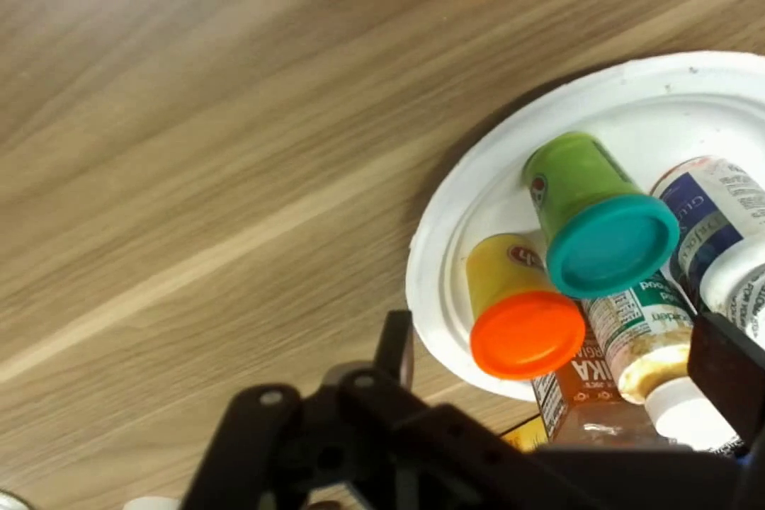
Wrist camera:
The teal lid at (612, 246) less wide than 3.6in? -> yes
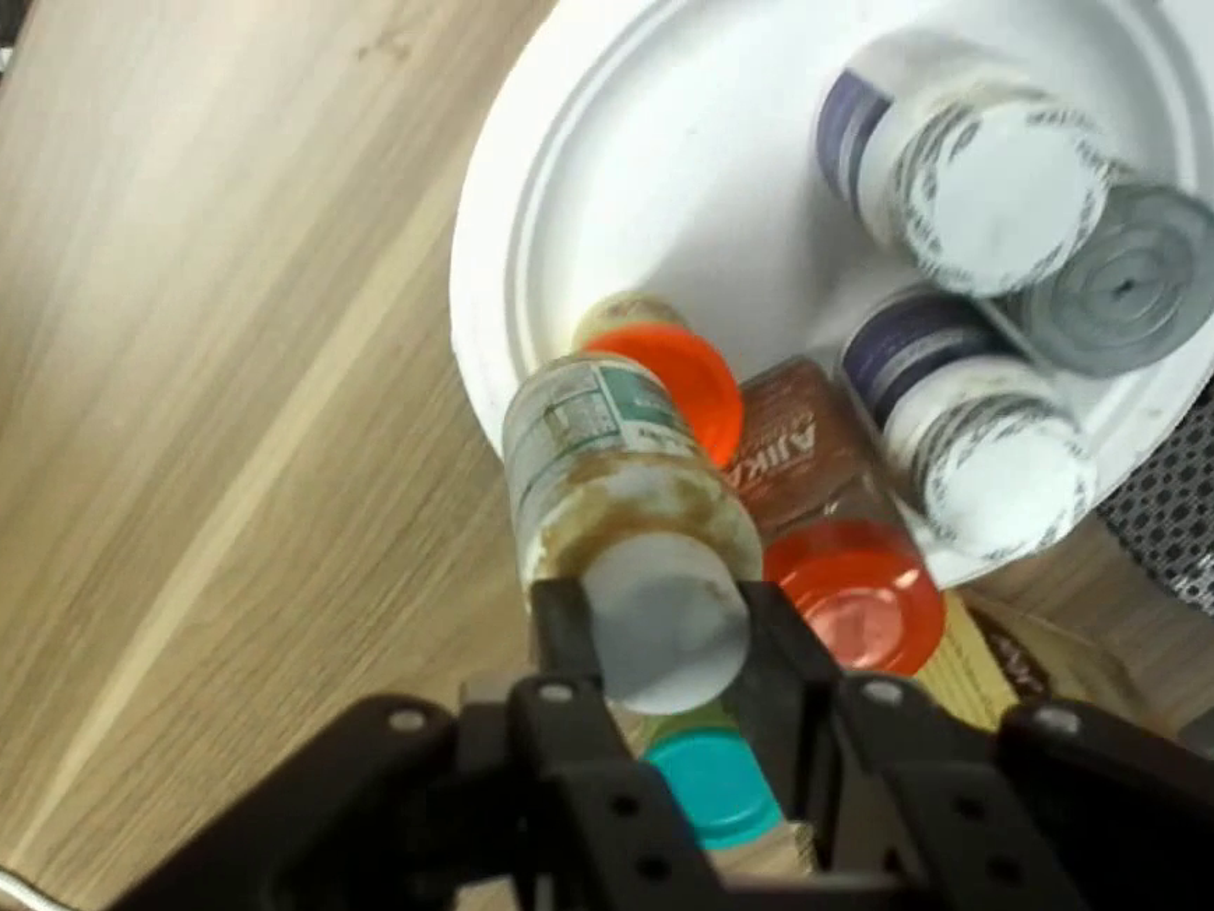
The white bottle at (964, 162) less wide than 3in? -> yes
